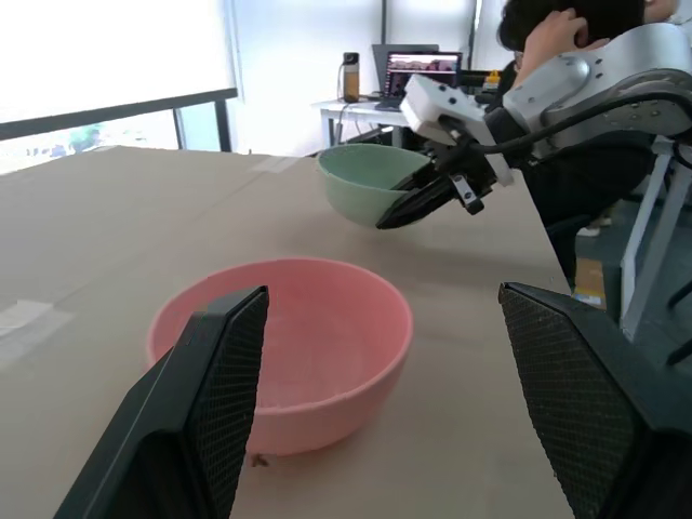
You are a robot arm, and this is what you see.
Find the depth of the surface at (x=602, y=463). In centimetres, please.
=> 6.5 centimetres.
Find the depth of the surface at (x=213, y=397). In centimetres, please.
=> 6.6 centimetres.
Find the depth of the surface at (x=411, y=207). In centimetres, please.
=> 37.5 centimetres.
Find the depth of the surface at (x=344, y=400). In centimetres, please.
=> 17.6 centimetres.
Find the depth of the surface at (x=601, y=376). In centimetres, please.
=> 6.4 centimetres.
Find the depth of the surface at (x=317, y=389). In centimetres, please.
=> 24.9 centimetres.
